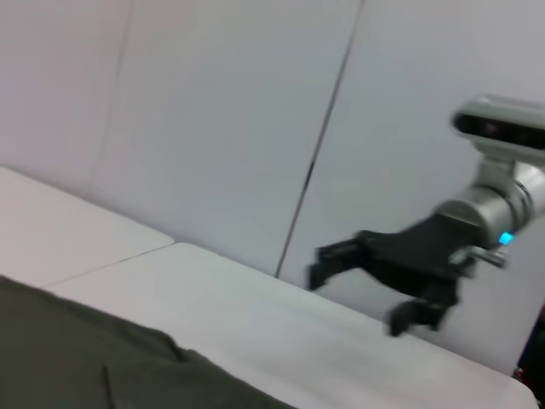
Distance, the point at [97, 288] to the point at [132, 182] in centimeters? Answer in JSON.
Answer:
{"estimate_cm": 35.1}
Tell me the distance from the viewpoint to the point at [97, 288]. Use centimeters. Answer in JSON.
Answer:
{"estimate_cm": 63.1}
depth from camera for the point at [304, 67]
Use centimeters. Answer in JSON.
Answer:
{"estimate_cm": 82.9}
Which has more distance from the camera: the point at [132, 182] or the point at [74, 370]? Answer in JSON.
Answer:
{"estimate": "point at [132, 182]"}
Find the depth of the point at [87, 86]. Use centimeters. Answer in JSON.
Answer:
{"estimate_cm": 95.2}
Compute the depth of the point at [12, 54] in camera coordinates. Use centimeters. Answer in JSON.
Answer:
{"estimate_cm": 98.5}
